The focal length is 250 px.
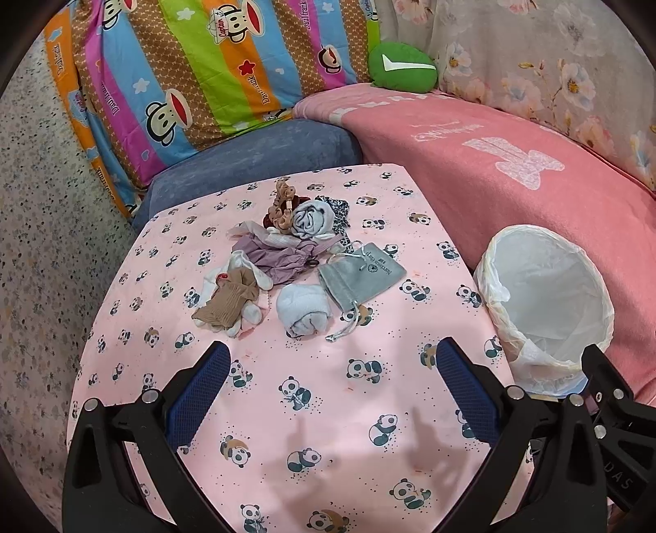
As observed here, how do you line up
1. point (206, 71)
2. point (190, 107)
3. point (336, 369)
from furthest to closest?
point (190, 107)
point (206, 71)
point (336, 369)

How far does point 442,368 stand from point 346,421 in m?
0.14

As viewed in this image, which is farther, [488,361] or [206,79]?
[206,79]

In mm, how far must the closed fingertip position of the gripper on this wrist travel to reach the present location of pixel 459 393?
71

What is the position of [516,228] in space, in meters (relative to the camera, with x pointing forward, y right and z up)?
(0.315, 0.284, 0.062)

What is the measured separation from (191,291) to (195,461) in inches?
9.50

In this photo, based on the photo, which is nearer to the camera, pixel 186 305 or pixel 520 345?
pixel 520 345

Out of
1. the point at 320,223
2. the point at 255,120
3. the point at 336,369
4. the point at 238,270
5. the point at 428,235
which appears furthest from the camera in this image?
the point at 255,120

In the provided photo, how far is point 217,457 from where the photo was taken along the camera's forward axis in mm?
180

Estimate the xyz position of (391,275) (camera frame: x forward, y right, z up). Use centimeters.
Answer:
(30.1, 7.0, -0.8)

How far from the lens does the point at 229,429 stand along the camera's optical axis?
0.20 meters

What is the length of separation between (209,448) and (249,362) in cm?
11.1

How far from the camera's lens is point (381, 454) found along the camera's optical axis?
176 millimetres

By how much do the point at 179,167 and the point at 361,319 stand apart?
2.885 feet

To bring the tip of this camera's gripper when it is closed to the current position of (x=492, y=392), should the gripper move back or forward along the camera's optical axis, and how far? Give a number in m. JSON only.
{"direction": "back", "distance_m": 0.065}

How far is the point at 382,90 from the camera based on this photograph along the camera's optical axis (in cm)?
92.1

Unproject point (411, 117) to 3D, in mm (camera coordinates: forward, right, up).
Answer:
(631, 230, 452)

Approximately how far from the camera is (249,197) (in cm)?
49.0

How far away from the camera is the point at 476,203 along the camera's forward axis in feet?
1.43

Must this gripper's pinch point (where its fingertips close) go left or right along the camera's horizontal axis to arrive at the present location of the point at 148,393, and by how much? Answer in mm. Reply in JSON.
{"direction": "left", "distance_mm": 65}

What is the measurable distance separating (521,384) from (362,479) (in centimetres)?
20.2

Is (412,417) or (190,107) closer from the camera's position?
(412,417)

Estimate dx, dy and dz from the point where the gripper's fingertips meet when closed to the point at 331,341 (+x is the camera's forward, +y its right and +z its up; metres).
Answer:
(0.130, -0.002, -0.042)

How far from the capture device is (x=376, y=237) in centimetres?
36.0

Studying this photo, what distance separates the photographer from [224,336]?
28.0cm

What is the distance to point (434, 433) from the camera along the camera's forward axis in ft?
0.59

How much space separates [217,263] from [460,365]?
1.203 ft
